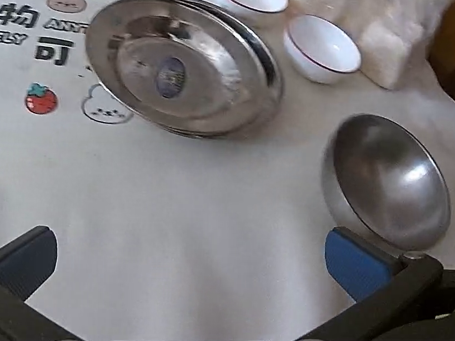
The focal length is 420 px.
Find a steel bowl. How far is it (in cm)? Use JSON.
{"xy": [375, 165], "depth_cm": 34.2}
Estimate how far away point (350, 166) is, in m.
0.336
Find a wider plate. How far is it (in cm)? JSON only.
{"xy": [169, 60], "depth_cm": 37.4}
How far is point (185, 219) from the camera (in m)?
0.294
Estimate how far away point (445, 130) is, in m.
0.455
